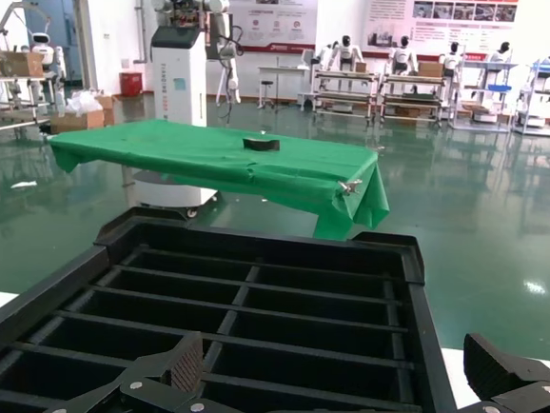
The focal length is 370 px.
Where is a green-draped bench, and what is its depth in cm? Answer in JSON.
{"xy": [225, 161], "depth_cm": 120.4}
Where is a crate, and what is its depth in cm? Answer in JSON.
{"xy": [255, 290], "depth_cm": 36.1}
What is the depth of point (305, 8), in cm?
668.3
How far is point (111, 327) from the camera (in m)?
0.306
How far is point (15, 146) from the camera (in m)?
3.719
